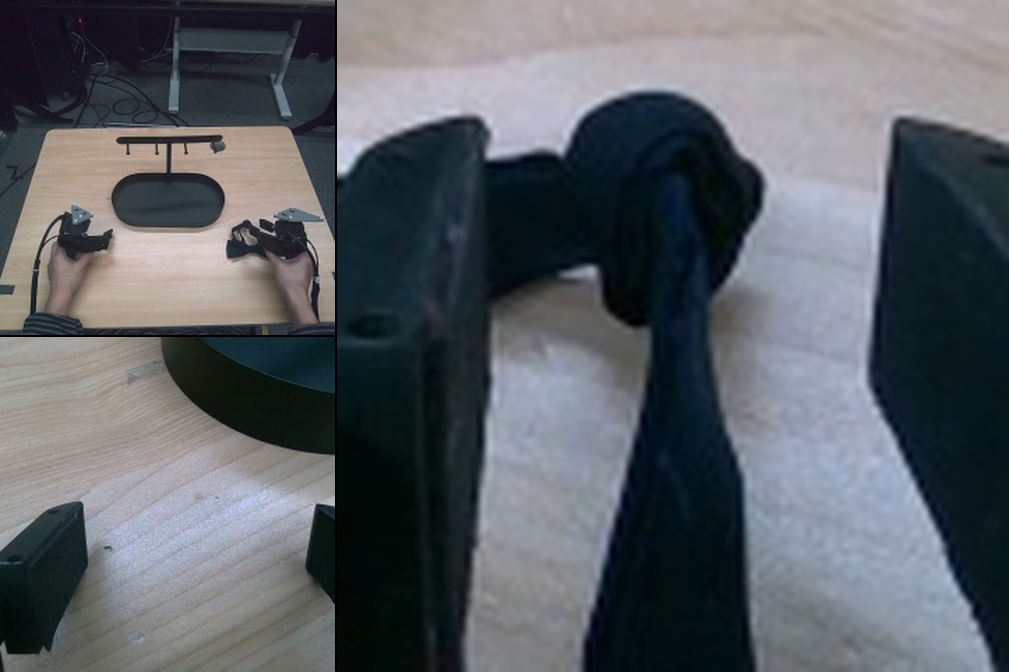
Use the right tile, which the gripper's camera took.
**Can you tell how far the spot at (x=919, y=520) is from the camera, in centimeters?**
approx. 14.1 centimeters

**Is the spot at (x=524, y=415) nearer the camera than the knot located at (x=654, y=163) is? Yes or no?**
no

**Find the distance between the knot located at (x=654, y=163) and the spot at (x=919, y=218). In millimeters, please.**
approx. 28 millimeters

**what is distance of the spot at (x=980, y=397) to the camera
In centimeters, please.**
approx. 8.7 centimeters

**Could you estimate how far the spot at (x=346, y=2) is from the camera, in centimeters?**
approx. 17.7 centimeters

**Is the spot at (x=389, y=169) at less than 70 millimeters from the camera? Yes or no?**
no

